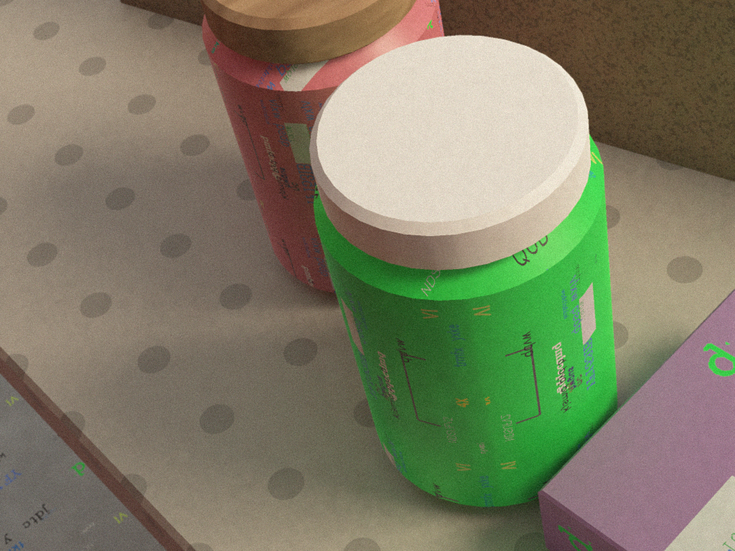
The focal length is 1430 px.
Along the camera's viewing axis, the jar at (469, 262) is 300 millimeters out.
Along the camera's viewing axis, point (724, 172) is 434 millimeters out.
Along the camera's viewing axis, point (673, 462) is 344 millimeters out.
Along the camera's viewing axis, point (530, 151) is 302 millimeters out.
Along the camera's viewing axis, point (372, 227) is 299 millimeters out.
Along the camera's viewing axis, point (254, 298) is 438 millimeters out.
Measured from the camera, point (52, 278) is 458 millimeters away.
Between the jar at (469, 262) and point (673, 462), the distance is 83 millimeters.
